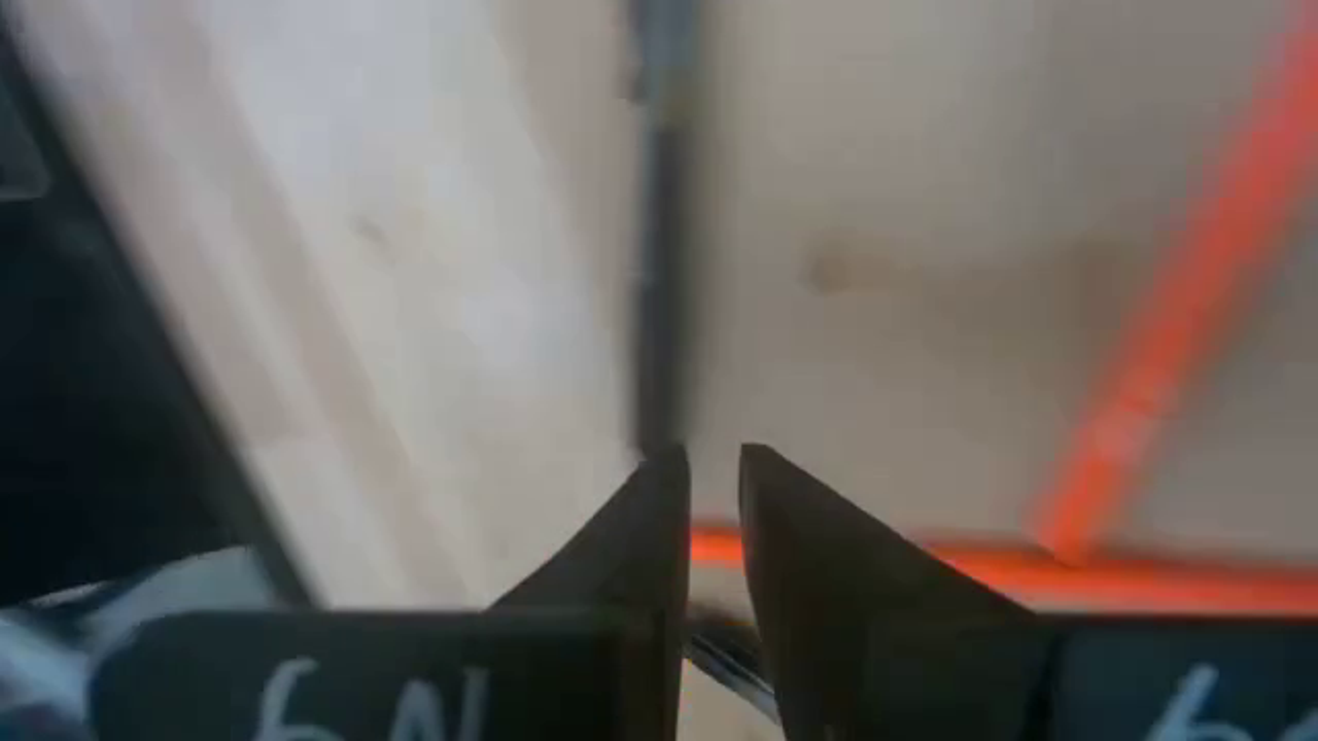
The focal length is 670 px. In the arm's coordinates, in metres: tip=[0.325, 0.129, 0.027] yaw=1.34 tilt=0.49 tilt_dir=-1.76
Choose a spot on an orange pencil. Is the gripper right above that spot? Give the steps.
Orange pencil: at (1228, 245)
Where the gripper would land: (788, 398)
Gap right in the picture ≈ 0.064 m
Gap up in the picture ≈ 0.038 m
Picture right, in the arm's axes = (cos(yaw), sin(yaw)) = (cos(1.34), sin(1.34)) = (0.229, 0.973)
Picture up, in the arm's axes = (-sin(yaw), cos(yaw)) = (-0.973, 0.229)
Move = gap right * picture right + gap up * picture up = 0.064 * (0.229, 0.973) + 0.038 * (-0.973, 0.229) = (-0.022, 0.071) m
Target = tip + move = (0.325, 0.129) + (-0.022, 0.071) = (0.303, 0.200) m
Length of the move = sqrt((-0.022)^2 + 0.071^2) = 0.074 m
Lined up (within 0.02 m)? 0.074 >= 0.02, so no
